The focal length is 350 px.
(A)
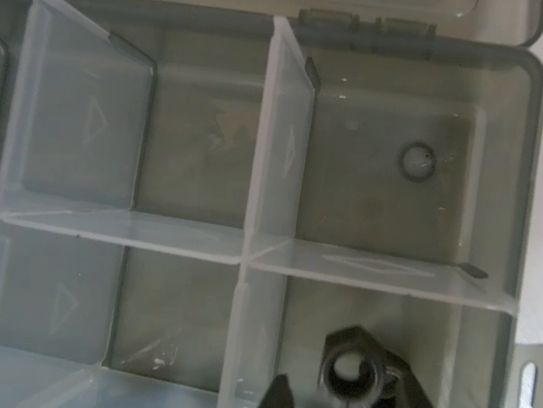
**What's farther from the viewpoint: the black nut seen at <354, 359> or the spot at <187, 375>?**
The spot at <187, 375>

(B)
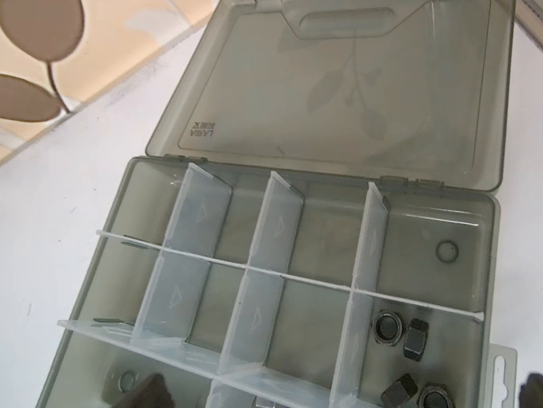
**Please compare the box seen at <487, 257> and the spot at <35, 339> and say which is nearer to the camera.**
The box seen at <487, 257>

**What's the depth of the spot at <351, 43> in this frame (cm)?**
About 31.4 centimetres

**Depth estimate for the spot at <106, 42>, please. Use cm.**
About 45.1 centimetres

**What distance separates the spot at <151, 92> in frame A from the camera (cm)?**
About 16.7 centimetres

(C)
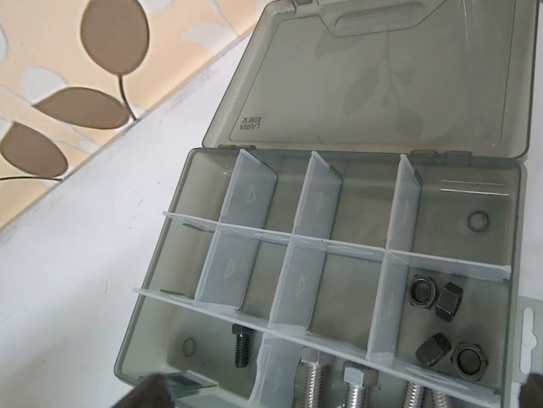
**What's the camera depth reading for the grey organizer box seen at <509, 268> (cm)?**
About 17.1 centimetres

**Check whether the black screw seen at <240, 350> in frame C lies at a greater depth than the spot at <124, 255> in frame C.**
No

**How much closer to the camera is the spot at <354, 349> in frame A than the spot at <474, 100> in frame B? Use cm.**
10.3 centimetres

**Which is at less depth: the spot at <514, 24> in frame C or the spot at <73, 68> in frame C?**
The spot at <514, 24> in frame C

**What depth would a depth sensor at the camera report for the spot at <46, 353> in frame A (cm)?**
About 14.0 centimetres

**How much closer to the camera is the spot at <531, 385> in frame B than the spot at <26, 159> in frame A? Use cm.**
4.1 centimetres

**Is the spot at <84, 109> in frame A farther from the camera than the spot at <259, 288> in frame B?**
No

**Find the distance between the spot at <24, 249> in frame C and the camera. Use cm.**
About 58.4 centimetres

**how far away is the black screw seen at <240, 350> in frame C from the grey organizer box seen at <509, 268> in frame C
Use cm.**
About 22.0 centimetres

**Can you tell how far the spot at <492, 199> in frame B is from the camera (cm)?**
About 18.3 centimetres

